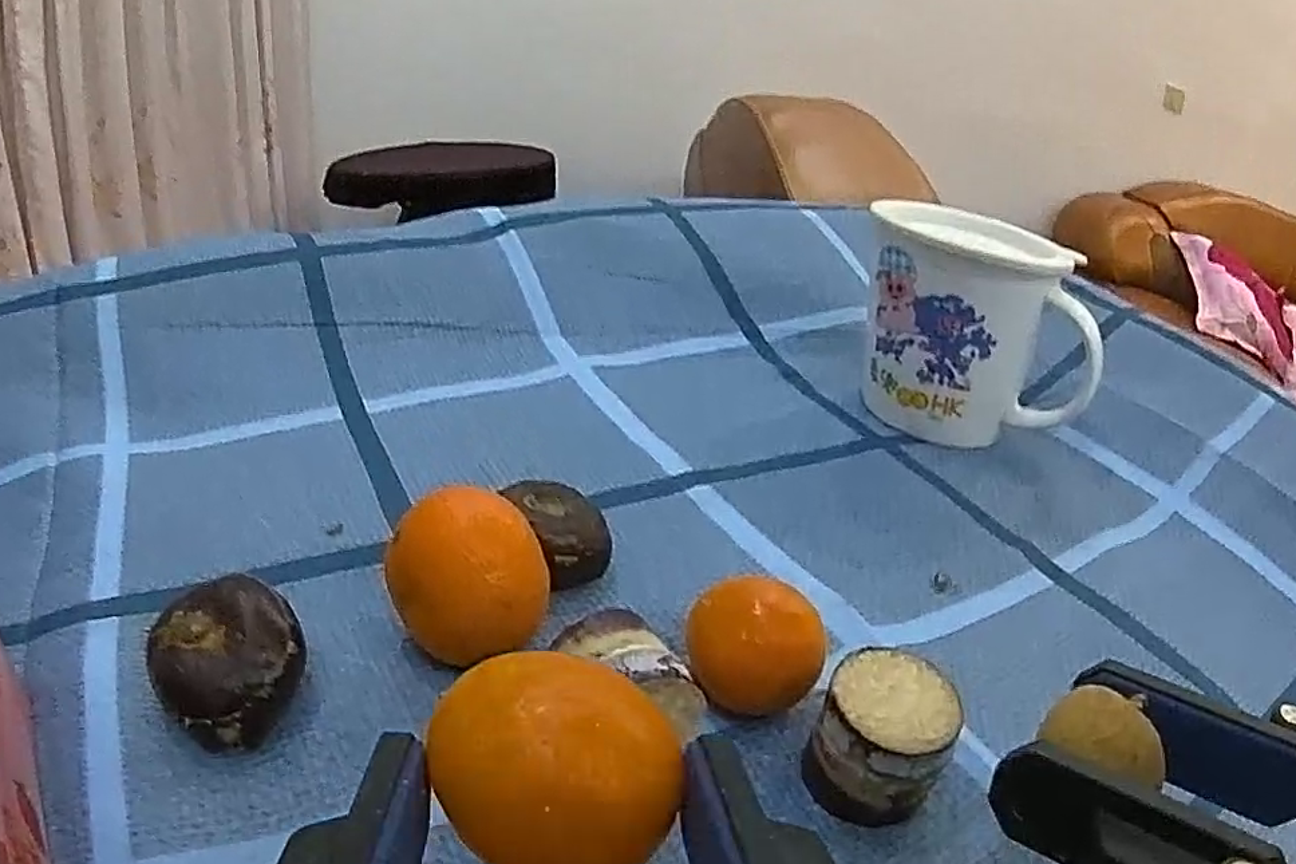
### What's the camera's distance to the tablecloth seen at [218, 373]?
0.348 metres from the camera.

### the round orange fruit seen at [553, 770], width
Around 0.038 metres across.

